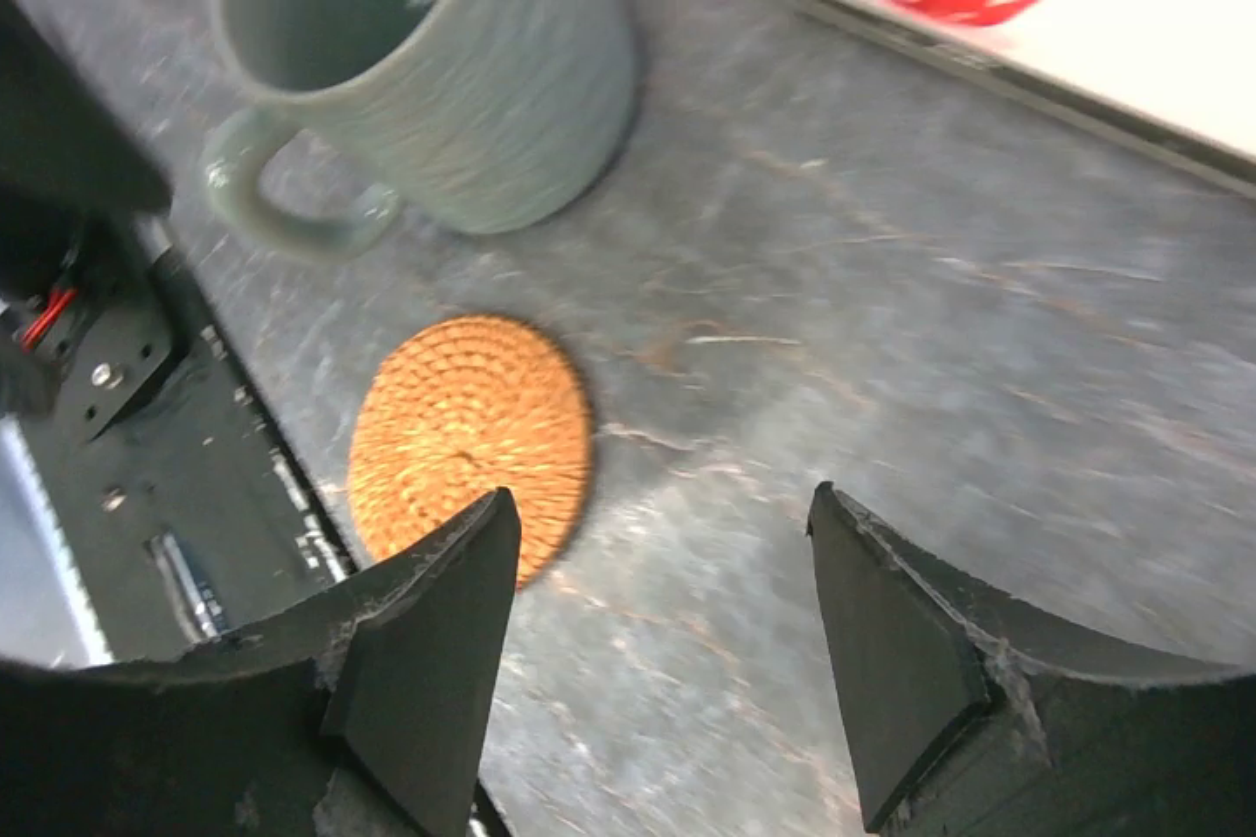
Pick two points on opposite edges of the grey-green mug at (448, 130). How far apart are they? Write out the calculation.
Actual size ≈ 12.1 cm
Edge pixels: (217, 130), (625, 130)
Size in pixels = 625 - 217 = 408 px
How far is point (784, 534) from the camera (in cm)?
22.3
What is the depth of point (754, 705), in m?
0.219
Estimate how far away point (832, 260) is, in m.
0.228
